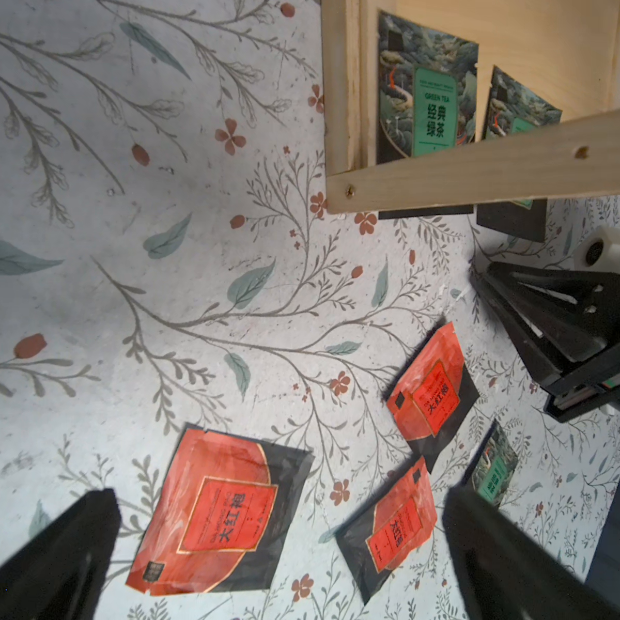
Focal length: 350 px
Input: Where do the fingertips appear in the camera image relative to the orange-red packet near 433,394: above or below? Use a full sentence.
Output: The fingertips appear below the orange-red packet near 433,394 in the camera image.
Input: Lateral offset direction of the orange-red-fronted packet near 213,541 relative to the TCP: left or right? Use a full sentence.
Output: Measured against the claw, the orange-red-fronted packet near 213,541 lies left.
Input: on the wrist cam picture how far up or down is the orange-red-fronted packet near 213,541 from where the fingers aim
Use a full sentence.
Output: Aligning the fingers with the orange-red-fronted packet near 213,541, as seen in the wrist camera, takes a vertical move of 10.1 centimeters down.
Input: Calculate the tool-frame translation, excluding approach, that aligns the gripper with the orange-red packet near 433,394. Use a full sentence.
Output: Aligning the claw with the orange-red packet near 433,394 in the gripper frame takes 11.8 centimeters right and 8.3 centimeters down.
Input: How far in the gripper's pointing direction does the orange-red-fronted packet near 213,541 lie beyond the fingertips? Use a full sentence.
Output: Looking down the gripper's axis, the fingertips are behind the orange-red-fronted packet near 213,541 by 5.2 centimeters.
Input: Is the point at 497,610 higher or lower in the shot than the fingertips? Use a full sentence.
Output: In the shot, the point at 497,610 appears lower than the fingertips.
